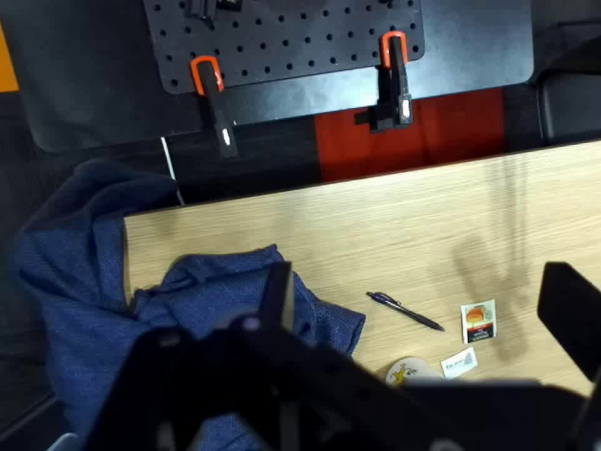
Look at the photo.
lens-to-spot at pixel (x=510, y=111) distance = 142 centimetres
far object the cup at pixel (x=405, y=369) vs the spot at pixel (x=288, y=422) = The cup at pixel (x=405, y=369)
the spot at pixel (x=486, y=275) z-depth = 71 centimetres
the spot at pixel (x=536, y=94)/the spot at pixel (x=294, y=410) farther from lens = The spot at pixel (x=536, y=94)
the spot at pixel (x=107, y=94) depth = 53 centimetres
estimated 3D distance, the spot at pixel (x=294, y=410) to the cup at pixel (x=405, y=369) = 60 centimetres
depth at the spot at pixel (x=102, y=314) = 57 centimetres
